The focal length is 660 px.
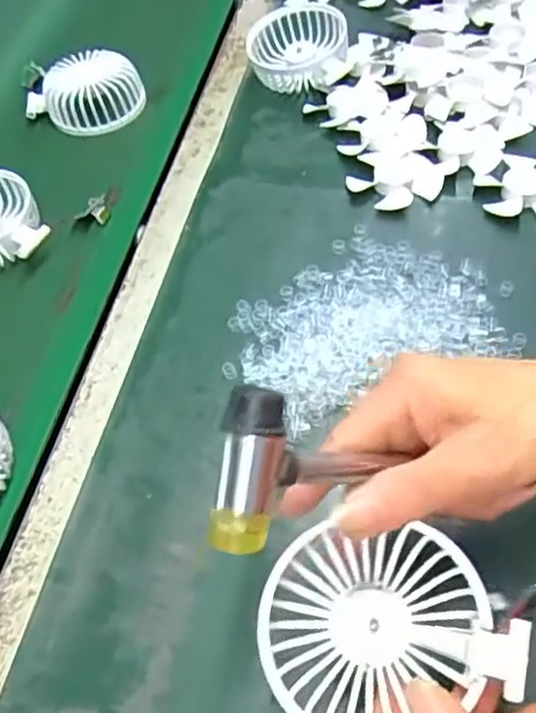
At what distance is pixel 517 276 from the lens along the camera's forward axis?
1.489 feet

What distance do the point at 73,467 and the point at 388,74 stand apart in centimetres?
41.5

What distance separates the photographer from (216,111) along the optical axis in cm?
59.2

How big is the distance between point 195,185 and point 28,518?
288mm

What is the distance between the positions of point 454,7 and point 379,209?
0.921 ft

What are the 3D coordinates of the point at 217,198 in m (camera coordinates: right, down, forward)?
(-0.038, -0.122, 0.521)

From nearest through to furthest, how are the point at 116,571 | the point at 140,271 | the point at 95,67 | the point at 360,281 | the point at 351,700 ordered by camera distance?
the point at 351,700 < the point at 116,571 < the point at 360,281 < the point at 140,271 < the point at 95,67

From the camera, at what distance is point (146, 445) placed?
1.327 feet

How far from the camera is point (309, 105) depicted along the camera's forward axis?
57.2 cm

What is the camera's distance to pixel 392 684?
265mm

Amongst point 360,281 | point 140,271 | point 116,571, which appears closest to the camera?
point 116,571

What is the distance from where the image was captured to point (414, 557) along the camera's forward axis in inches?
11.24

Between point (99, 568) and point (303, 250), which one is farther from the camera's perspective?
point (303, 250)

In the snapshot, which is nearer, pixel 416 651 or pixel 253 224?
pixel 416 651

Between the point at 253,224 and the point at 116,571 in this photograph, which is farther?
the point at 253,224

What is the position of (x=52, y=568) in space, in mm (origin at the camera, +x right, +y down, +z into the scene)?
(-117, 117, 369)

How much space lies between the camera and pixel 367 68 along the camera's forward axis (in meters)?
0.588

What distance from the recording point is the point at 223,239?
1.639 feet

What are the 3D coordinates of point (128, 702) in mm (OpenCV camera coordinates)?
(-69, 172, 328)

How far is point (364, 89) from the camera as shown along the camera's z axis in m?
0.577

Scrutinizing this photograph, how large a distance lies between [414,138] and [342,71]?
0.097 m

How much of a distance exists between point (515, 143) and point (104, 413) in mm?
373

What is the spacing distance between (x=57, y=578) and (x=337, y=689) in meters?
0.176
